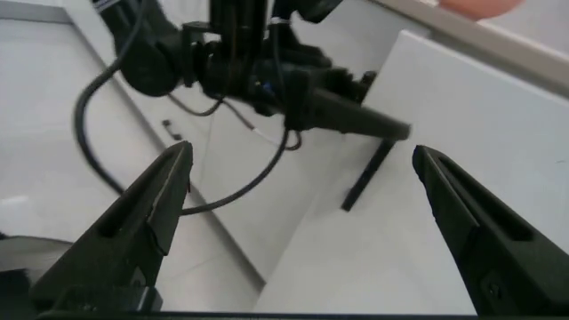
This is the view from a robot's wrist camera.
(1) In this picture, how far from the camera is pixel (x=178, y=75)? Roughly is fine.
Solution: 27 centimeters
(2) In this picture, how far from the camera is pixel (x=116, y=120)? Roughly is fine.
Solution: 119 centimeters
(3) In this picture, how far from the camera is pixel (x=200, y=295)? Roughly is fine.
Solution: 76 centimeters
